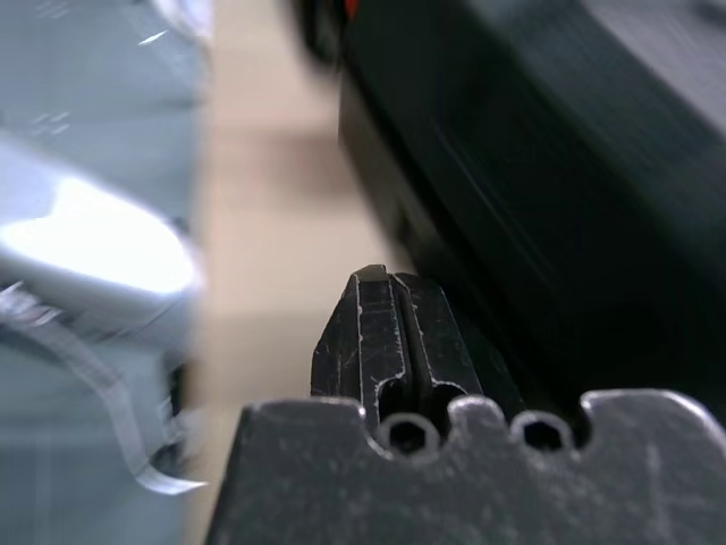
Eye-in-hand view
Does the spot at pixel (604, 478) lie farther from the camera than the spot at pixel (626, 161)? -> no
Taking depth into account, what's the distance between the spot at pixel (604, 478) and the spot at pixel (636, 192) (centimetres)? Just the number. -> 4.2
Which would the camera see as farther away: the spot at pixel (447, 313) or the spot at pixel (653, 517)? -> spot at pixel (447, 313)
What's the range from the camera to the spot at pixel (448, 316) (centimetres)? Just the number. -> 6.9
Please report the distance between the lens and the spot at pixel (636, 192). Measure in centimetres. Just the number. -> 6.5
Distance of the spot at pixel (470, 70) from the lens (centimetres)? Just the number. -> 8.1
